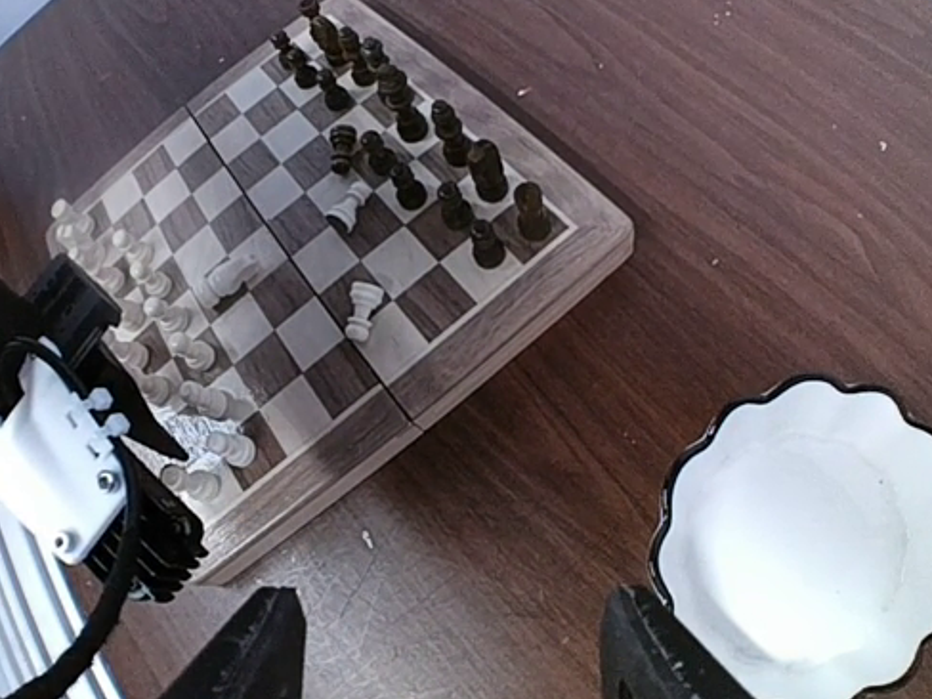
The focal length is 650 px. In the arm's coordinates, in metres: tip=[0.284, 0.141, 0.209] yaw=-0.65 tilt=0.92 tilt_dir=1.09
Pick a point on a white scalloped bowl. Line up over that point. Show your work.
White scalloped bowl: at (816, 529)
Spot straight below the gripper: (550, 600)
Gap right in the image ≈ 0.123 m
Gap up in the image ≈ 0.016 m
Image right, in the arm's axes = (cos(yaw), sin(yaw)) = (cos(-0.65), sin(-0.65)) = (0.796, -0.605)
Image up, in the arm's axes = (-sin(yaw), cos(yaw)) = (0.605, 0.796)
Move = gap right × image right + gap up × image up = 0.123 × (0.796, -0.605) + 0.016 × (0.605, 0.796) = (0.108, -0.062) m
Target = tip + move = (0.284, 0.141) + (0.108, -0.062) = (0.392, 0.079) m
Distance to move = √(0.108² + (-0.062)²) = 0.125 m
Already lined up (within 0.02 m)? 0.125 ≥ 0.02, so no
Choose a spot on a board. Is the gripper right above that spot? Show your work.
Board: at (230, 178)
Spot straight below the gripper: (550, 600)
Gap right in the image ≈ -0.173 m
Gap up in the image ≈ 0.241 m
Image right, in the arm's axes = (cos(yaw), sin(yaw)) = (cos(-0.65), sin(-0.65)) = (0.796, -0.605)
Image up, in the arm's axes = (-sin(yaw), cos(yaw)) = (0.605, 0.796)
Move = gap right × image right + gap up × image up = -0.173 × (0.796, -0.605) + 0.241 × (0.605, 0.796) = (0.008, 0.297) m
Target = tip + move = (0.284, 0.141) + (0.008, 0.297) = (0.292, 0.438) m
Distance to move = √(0.008² + 0.297²) = 0.297 m
Lined up (within 0.02 m)? 0.297 ≥ 0.02, so no
